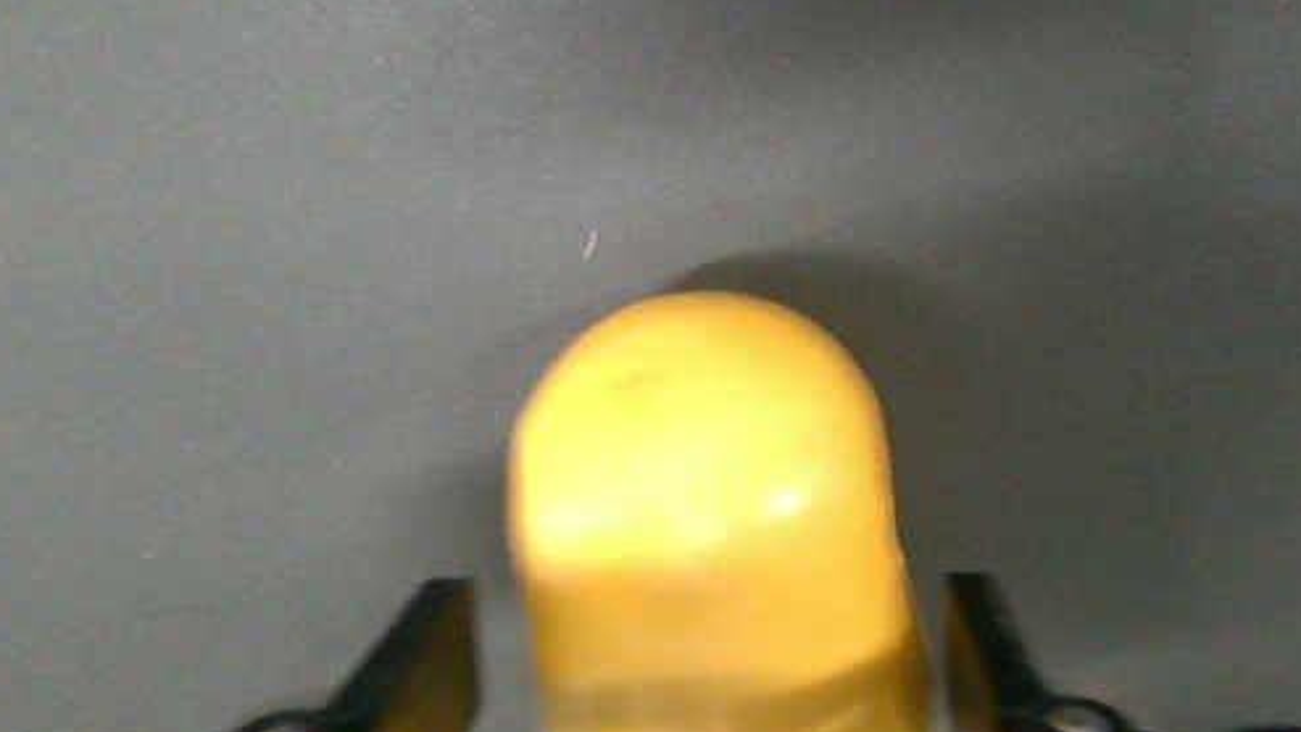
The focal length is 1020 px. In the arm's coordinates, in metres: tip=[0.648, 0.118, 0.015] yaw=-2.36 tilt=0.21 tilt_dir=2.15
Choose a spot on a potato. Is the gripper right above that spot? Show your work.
Potato: pixel (715, 580)
Where the gripper would land: (713, 660)
Offset right in the picture ≈ 0.005 m
Offset up in the picture ≈ 0.035 m
Picture right, in the arm's axes = (cos(yaw), sin(yaw)) = (cos(-2.36), sin(-2.36)) = (-0.710, -0.704)
Picture up, in the arm's axes = (-sin(yaw), cos(yaw)) = (0.704, -0.710)
Move = offset right × picture right + offset up × picture up = 0.005 × (-0.710, -0.704) + 0.035 × (0.704, -0.710) = (0.021, -0.028) m
Goal = tip + move = (0.648, 0.118) + (0.021, -0.028) = (0.669, 0.090) m
Length of the move = √(0.021² + (-0.028)²) = 0.035 m
Lined up (within 0.02 m)? 0.035 ≥ 0.02, so no
